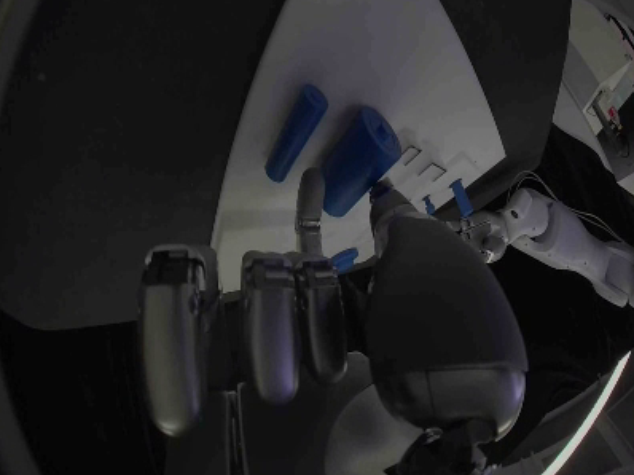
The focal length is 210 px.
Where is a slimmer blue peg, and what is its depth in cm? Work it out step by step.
Pixel: (295, 131)
Opposite edges: (269, 177), (319, 90)
Apparent size = sqrt((319 - 269)^2 + (177 - 90)^2) = 100 px
Actual size ≈ 4.7 cm
Depth = focal length * actual size / apparent size = 210 * 4.7 / 100 = 9.9 cm
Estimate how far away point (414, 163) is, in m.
0.189
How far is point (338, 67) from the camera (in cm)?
8.7
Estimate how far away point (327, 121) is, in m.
0.112
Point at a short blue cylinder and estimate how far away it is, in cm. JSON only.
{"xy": [357, 161], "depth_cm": 11.5}
